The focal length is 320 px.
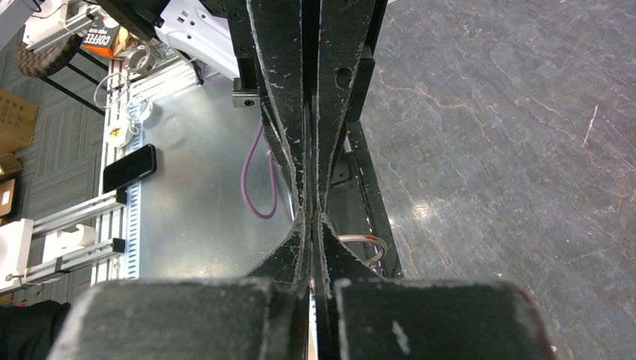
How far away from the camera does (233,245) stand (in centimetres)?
58.5

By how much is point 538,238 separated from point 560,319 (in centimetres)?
10.0

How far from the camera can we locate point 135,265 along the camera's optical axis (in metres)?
0.643

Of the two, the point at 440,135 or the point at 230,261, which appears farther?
the point at 230,261

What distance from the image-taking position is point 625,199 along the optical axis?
1.369 feet

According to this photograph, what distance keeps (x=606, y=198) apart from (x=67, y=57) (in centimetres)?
176.0

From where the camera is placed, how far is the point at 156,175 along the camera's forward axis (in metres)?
0.703

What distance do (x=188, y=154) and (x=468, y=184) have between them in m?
0.548

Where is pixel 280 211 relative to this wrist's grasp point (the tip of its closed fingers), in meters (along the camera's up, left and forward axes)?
(-0.038, 0.062, 0.426)

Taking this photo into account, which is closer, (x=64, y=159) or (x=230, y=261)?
(x=230, y=261)

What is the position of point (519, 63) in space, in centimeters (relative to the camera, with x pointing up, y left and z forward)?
(19.1, -33.0, 52.1)

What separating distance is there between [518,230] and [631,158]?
17.4cm

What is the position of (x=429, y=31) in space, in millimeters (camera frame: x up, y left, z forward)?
(278, -209, 596)

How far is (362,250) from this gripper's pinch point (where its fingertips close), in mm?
376

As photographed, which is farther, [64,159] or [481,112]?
[64,159]

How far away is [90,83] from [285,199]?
7.356 ft

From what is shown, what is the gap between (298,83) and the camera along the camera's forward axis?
0.453 ft

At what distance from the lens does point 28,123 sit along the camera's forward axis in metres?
2.379

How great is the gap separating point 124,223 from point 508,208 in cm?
72.6

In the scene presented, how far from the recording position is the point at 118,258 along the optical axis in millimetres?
663

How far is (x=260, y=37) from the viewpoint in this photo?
0.422 ft

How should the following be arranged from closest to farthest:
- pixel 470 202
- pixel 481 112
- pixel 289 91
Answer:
pixel 289 91, pixel 470 202, pixel 481 112

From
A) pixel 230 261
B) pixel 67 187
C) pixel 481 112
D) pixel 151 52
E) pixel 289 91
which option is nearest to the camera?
pixel 289 91

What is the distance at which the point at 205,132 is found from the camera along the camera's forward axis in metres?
0.697

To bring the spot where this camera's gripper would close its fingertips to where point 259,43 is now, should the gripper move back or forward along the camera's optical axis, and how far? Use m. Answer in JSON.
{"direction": "back", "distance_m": 0.020}

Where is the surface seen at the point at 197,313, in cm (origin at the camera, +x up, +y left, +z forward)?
(-1.3, 1.2, 3.2)

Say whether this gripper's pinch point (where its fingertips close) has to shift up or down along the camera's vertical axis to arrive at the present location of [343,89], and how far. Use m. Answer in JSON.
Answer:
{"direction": "up", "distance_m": 0.057}
